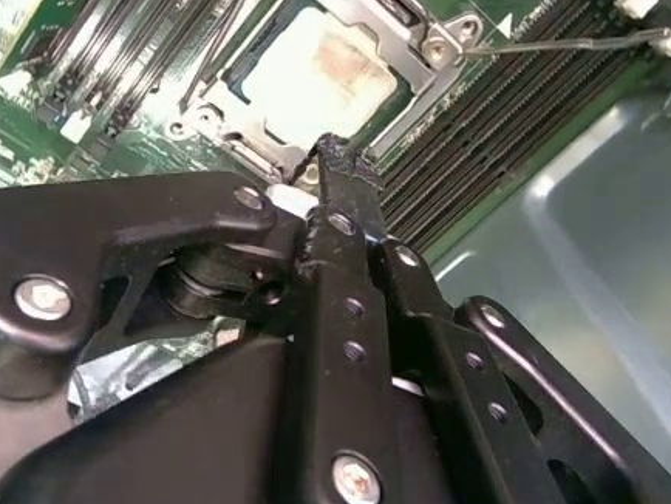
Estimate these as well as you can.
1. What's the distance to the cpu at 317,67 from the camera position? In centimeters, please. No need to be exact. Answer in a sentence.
In camera coordinates, the cpu at 317,67 has a depth of 20 cm.
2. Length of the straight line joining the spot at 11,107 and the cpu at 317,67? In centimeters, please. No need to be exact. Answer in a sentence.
The distance separating the spot at 11,107 and the cpu at 317,67 is roughly 11 cm.
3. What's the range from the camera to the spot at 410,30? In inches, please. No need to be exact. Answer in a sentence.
The z-distance from the camera to the spot at 410,30 is 8 in.
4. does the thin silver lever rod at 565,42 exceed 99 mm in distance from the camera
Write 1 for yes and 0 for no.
1
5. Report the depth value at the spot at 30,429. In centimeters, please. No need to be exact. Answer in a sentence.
Looking through the camera, the spot at 30,429 is about 6 cm away.
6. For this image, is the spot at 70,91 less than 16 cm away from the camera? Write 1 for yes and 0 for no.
0
